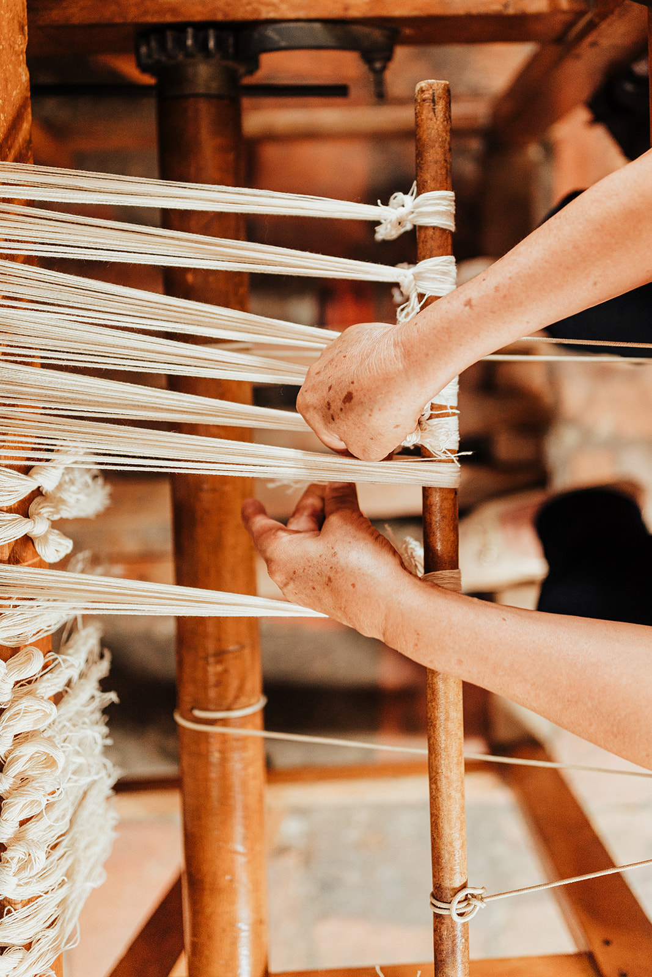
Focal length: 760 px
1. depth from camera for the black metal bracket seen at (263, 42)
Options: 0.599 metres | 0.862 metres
0.599 metres
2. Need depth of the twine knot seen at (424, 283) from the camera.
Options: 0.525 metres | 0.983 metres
0.525 metres
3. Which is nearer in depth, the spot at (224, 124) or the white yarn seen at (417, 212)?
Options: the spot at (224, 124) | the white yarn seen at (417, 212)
the white yarn seen at (417, 212)
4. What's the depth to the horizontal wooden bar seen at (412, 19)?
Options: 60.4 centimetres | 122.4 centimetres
60.4 centimetres
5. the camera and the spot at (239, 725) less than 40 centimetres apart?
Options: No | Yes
No
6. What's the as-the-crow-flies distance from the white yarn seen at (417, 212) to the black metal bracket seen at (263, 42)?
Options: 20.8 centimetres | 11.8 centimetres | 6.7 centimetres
20.8 centimetres
